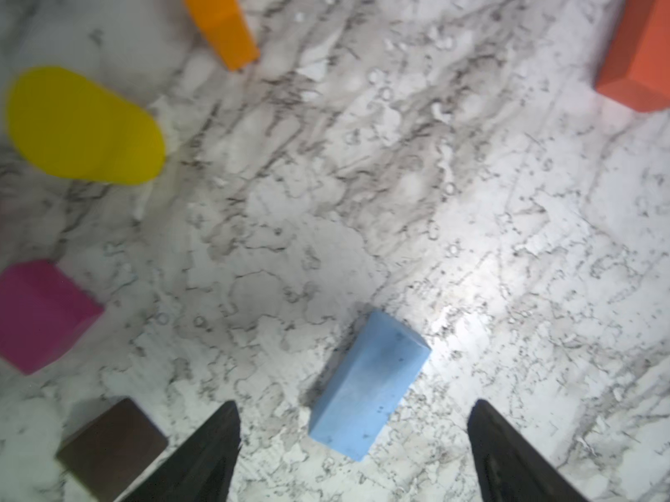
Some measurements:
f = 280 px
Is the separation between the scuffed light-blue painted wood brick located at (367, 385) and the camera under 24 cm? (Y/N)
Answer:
Y
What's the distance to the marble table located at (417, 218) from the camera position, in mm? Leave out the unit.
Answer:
127
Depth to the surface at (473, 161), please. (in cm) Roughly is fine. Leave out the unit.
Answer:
12
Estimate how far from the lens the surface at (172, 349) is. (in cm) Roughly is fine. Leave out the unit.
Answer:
13
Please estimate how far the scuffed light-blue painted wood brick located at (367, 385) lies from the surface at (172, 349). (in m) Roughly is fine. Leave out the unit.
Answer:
0.09
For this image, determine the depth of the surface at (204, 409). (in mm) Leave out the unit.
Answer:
137
